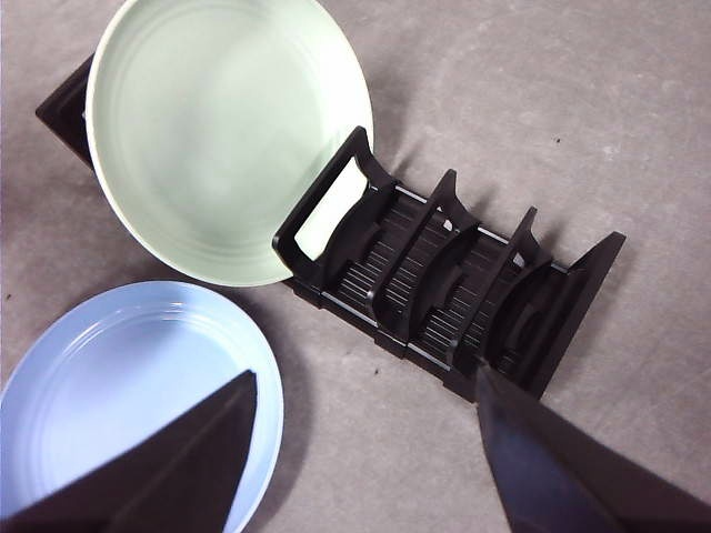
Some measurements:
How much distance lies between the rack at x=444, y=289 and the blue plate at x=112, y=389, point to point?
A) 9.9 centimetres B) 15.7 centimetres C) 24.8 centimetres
C)
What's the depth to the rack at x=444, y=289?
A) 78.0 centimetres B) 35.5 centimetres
B)
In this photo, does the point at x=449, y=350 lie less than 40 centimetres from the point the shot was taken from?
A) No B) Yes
B)
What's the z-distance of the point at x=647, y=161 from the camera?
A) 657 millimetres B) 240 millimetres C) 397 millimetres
C)
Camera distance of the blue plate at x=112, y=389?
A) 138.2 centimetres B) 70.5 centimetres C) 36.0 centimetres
C)
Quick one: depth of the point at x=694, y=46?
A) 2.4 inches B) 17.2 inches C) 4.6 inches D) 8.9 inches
B)
